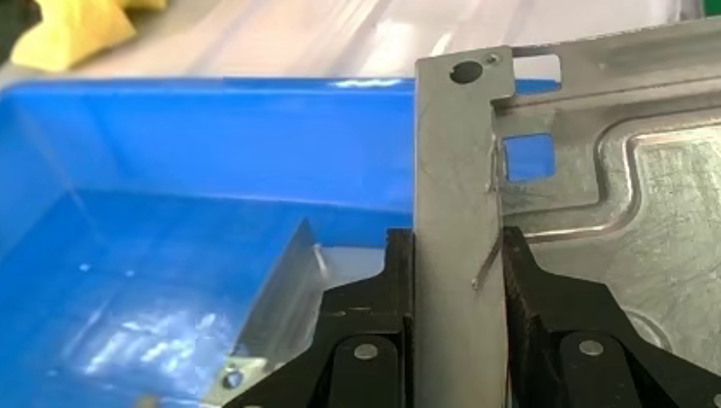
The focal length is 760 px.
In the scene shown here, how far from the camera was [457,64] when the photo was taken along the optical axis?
0.192 m

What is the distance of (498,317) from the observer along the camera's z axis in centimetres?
15.0

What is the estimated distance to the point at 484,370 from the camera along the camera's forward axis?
145 mm

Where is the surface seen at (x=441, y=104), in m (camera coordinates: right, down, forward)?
(0.020, -0.024, 0.186)

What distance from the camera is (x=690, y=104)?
7.92 inches

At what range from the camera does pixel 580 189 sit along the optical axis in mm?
196

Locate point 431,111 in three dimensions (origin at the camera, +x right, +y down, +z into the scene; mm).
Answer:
(18, -23, 185)

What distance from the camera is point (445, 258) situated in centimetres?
16.1

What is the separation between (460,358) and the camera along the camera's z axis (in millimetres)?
147

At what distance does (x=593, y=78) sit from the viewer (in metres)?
0.204

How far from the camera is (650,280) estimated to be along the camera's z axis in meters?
0.179

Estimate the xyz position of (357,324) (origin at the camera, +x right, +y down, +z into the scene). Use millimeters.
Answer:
(0, 21, 132)

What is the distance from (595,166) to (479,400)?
0.276 ft
